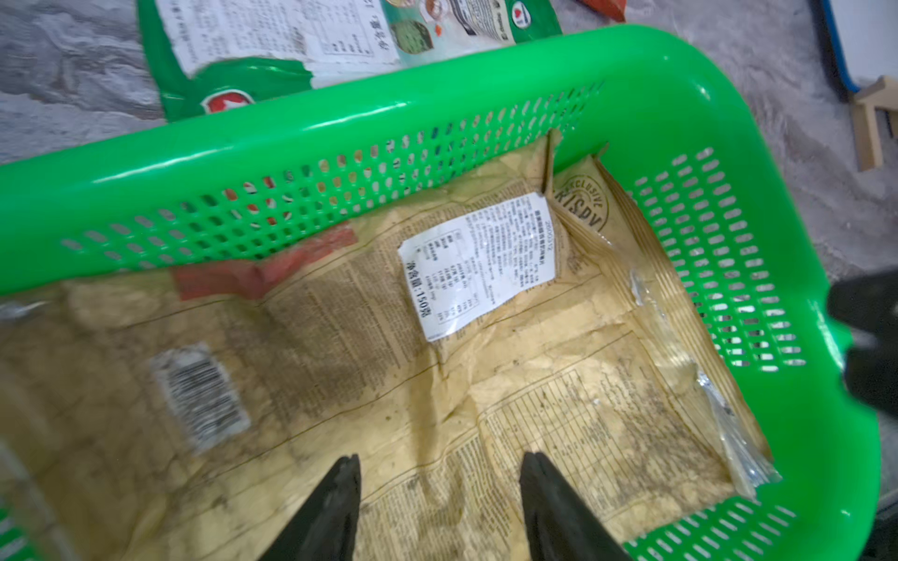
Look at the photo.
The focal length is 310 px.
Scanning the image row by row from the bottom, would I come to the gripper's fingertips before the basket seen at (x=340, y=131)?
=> yes
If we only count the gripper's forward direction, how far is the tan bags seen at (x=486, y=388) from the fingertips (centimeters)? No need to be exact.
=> 6 centimeters
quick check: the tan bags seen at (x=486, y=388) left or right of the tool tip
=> right
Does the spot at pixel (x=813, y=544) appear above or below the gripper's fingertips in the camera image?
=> below
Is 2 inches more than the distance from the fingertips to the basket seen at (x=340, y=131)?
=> no
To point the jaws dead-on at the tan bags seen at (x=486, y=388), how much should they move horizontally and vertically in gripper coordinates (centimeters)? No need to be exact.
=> right: 2 centimeters / down: 3 centimeters
